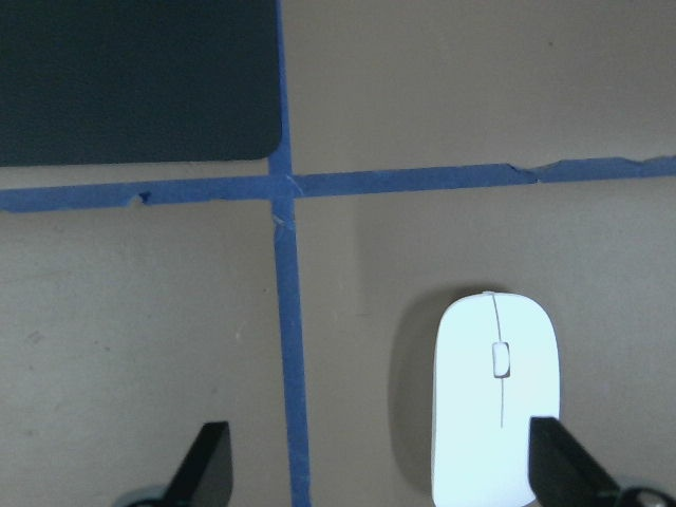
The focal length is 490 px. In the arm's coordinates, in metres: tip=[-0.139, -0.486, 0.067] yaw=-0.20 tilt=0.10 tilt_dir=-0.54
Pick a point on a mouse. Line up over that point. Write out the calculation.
Mouse: pixel (496, 353)
Where the gripper would land: (352, 360)
Gap right in the image: about 0.061 m
Gap up in the image: about 0.008 m
Image right, in the arm's axes = (cos(yaw), sin(yaw)) = (cos(-0.20), sin(-0.20)) = (0.980, -0.199)
Image up, in the arm's axes = (-sin(yaw), cos(yaw)) = (0.199, 0.980)
Move = gap right * image right + gap up * image up = 0.061 * (0.980, -0.199) + 0.008 * (0.199, 0.980) = (0.061, -0.004) m
Goal = tip + move = (-0.139, -0.486) + (0.061, -0.004) = (-0.078, -0.490) m
Distance to move = sqrt(0.061^2 + (-0.004)^2) = 0.061 m
Lined up before moving (within 0.02 m)? 0.061 >= 0.02, so no
